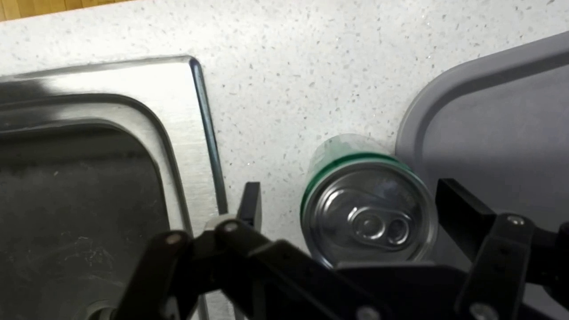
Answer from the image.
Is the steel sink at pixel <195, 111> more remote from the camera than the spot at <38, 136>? No.
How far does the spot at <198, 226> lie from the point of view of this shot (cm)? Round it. 25 cm.
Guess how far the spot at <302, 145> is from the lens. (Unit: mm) 232 mm.
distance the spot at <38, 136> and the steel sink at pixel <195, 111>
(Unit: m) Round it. 0.26 m.
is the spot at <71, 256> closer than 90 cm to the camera Yes.
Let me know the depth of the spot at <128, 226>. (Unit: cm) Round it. 40 cm.
